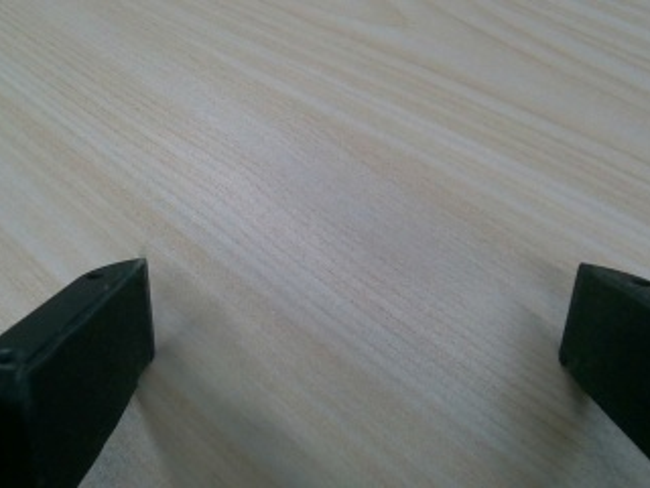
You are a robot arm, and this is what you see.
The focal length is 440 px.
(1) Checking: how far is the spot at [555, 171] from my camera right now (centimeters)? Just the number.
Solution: 12.4
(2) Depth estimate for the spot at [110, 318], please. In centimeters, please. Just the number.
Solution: 6.9
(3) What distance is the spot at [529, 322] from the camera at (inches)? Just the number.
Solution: 4.1
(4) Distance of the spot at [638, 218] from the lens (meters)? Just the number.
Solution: 0.118
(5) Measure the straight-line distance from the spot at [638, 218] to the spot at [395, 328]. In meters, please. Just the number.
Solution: 0.073
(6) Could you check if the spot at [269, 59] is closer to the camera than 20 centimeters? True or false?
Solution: true
